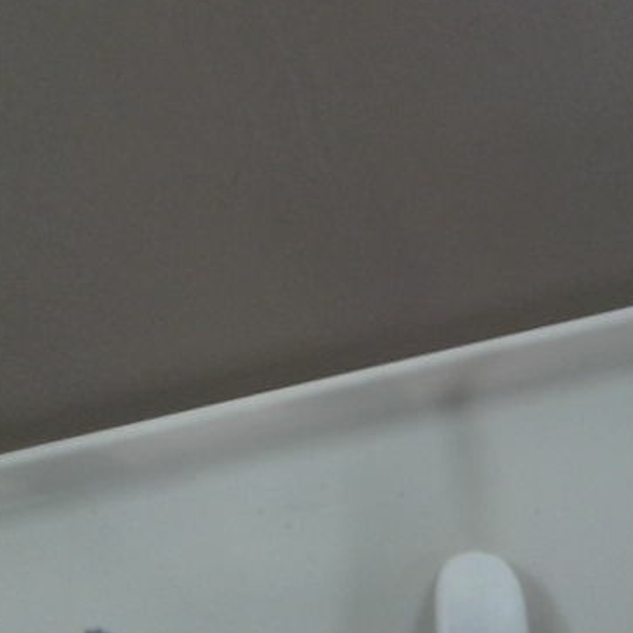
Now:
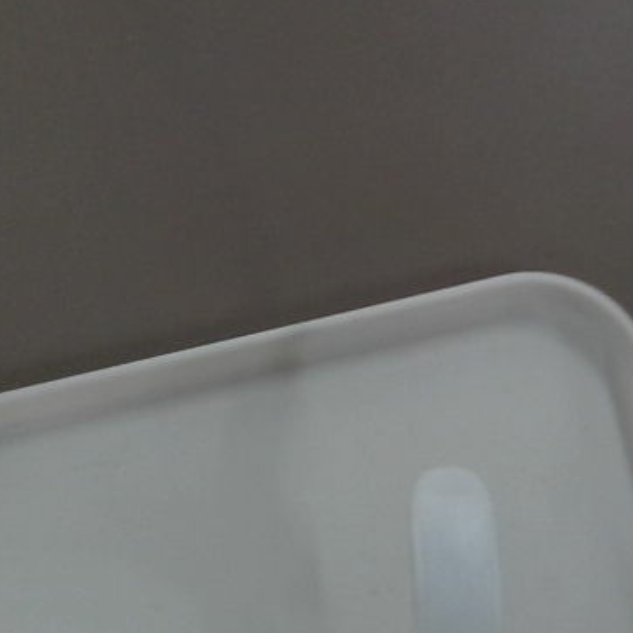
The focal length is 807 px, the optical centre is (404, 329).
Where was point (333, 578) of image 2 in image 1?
out of view
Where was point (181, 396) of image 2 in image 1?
[393, 417]
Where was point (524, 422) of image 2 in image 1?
out of view
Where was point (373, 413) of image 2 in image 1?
out of view
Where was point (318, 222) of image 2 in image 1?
[556, 194]
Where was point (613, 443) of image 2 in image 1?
out of view
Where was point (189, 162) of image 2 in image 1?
[391, 118]
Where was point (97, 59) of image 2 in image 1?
out of view
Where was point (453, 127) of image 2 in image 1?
out of view
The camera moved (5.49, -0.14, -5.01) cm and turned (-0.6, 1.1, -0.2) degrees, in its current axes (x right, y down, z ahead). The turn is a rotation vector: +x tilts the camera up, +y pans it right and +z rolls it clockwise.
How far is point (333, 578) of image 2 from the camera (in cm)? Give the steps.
Match in image 1: out of view, so can't triangulate
Depth ≈ 21.4 cm
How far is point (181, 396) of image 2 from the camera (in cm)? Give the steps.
Match in image 1: (393, 417)
Lens distortion: small
Corrected for the turn = (393, 417) rotated by (0.6, -1.1, 0.2) degrees = (377, 408)
Shift in x = 377 - 181 = 196 px
Pixels from centre = 377 - 404 = -27 px
Depth = (focal length · move right - pixels from centre · move ahead) / shift = (807 · 5.49 - (-27) · (-5.01)) / 196 = (4430.43 - 135.27) / 196 = 4295.16 / 196 = 21.9 cm
